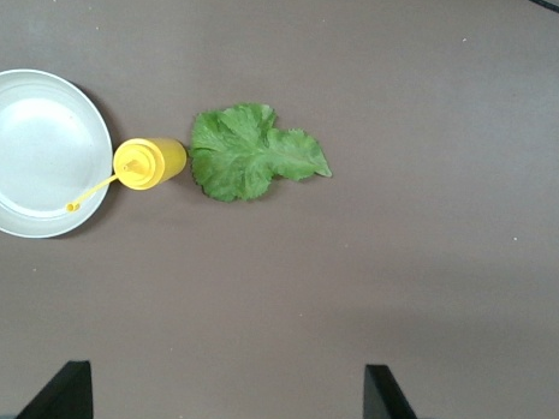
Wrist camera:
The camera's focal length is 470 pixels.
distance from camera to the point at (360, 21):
54.2 cm
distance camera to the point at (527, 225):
58.1 cm
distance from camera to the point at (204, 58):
54.5 cm
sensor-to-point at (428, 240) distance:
58.2 cm
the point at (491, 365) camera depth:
60.8 cm
